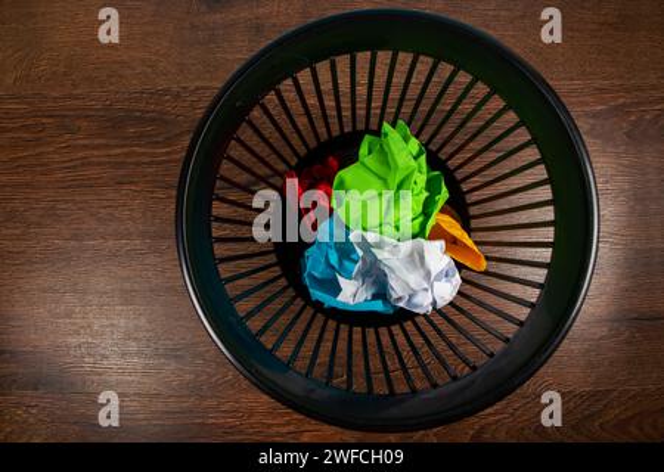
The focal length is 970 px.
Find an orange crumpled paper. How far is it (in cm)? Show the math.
Position in the image: (456, 241)
Edges: (436, 214), (481, 270)
Apparent size = √((481 - 436)² + (270 - 214)²) = 72 px
Actual size ≈ 5.4 cm
Distance = focal length · actual size / apparent size = 970 · 5.4 / 72 = 72.8 cm
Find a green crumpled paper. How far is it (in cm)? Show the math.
Position in the image: (394, 176)
Edges: (385, 235), (400, 120)
Apparent size = √((400 - 385)² + (235 - 120)²) = 116 px
Actual size ≈ 8.5 cm
Distance = focal length · actual size / apparent size = 970 · 8.5 / 116 = 71.1 cm
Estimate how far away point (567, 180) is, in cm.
68.4
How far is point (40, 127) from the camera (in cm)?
90.6
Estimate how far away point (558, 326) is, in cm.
66.1
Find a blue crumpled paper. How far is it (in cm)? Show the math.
Position in the image: (334, 267)
Edges: (319, 227), (357, 310)
Apparent size = √((357 - 319)² + (310 - 227)²) = 91 px
Actual size ≈ 6.8 cm
Distance = focal length · actual size / apparent size = 970 · 6.8 / 91 = 72.5 cm
